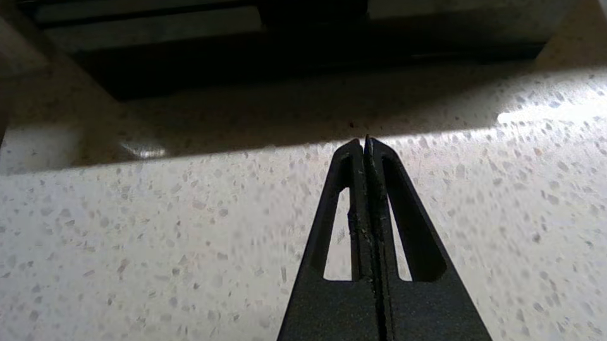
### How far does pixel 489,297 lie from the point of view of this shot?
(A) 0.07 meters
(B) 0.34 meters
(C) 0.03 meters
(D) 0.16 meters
(D)

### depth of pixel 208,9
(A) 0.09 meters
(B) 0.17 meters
(B)

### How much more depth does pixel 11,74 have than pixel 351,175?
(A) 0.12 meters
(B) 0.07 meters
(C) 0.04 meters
(A)

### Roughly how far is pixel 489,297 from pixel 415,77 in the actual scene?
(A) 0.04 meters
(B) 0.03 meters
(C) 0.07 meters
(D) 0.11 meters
(D)

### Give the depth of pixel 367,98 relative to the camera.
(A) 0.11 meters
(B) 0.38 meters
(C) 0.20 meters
(C)

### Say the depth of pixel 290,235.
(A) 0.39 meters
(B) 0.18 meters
(B)

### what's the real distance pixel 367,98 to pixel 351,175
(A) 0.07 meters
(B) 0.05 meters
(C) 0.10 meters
(C)

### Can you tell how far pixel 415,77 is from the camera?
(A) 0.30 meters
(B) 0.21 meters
(B)

